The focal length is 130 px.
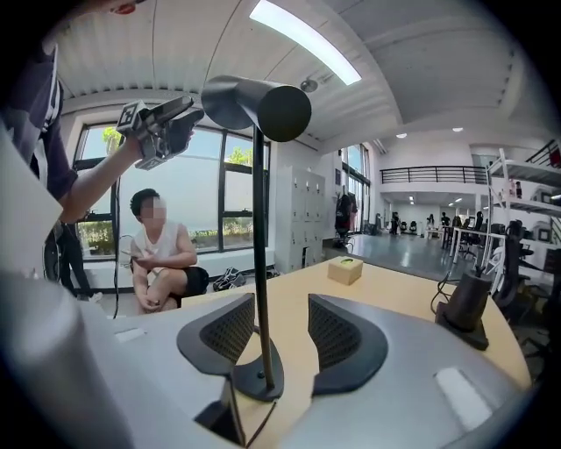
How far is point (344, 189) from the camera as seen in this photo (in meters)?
2.814

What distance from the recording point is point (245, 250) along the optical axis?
242.5 centimetres

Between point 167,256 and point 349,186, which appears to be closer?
point 167,256

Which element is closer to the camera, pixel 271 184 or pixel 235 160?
pixel 235 160

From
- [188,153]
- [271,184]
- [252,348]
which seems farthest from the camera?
[271,184]

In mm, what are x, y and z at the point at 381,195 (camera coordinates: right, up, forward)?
(4723, 1546, 5267)

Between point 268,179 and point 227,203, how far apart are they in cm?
93.8

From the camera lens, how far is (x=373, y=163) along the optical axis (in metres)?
4.954

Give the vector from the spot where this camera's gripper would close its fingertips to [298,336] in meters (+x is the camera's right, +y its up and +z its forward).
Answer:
(0.052, -0.224, 0.176)

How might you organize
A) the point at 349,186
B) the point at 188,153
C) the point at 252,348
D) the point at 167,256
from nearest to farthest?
the point at 252,348 → the point at 167,256 → the point at 188,153 → the point at 349,186

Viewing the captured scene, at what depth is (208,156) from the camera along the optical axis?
188.8 cm

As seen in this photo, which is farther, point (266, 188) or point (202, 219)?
point (266, 188)

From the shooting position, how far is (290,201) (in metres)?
2.031

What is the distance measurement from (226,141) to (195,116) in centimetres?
231.7

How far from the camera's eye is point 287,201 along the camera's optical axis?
210.3 cm

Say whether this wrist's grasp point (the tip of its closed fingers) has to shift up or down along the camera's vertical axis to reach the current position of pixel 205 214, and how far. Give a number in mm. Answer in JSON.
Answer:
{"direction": "up", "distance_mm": 277}

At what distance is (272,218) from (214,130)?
192.9 cm

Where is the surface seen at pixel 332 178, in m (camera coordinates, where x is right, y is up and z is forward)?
(1.392, 1.338, 3.327)

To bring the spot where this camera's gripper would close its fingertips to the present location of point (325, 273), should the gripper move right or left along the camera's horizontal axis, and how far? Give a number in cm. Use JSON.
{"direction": "right", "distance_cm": 24.5}

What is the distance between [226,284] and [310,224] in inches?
64.69

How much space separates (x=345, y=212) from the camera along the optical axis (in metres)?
2.750

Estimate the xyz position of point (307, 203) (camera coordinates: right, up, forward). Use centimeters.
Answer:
(44.9, 42.9, 222.9)

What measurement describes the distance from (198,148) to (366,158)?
6.599 meters

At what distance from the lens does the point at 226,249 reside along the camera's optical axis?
2265 mm

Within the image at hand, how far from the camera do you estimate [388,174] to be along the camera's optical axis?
4652mm

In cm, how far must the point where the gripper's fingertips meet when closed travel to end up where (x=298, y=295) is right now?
42.7

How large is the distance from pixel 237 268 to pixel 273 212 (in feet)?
3.941
